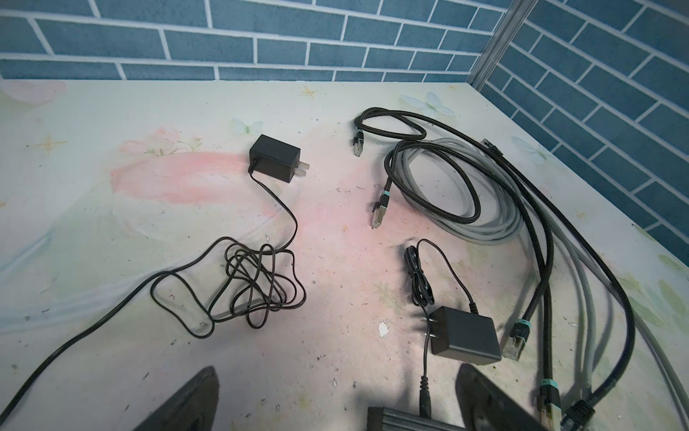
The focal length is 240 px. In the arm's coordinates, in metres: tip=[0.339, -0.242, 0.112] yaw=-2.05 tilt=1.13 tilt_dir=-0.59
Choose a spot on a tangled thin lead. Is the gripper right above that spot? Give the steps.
Tangled thin lead: pixel (253, 288)
Where the gripper would land: (298, 402)
Gap right in the image ≈ -0.046 m
Gap up in the image ≈ 0.078 m
Image right, in the arm's axes = (cos(yaw), sin(yaw)) = (cos(-2.05), sin(-2.05)) = (-0.461, -0.887)
Image up, in the arm's axes = (-sin(yaw), cos(yaw)) = (0.887, -0.461)
Move = gap right * image right + gap up * image up = -0.046 * (-0.461, -0.887) + 0.078 * (0.887, -0.461) = (0.090, 0.005) m
Target = tip + move = (0.339, -0.242) + (0.090, 0.005) = (0.429, -0.237) m
Length of the move = sqrt(0.090^2 + 0.005^2) = 0.090 m
Lined up (within 0.02 m)? 0.090 >= 0.02, so no
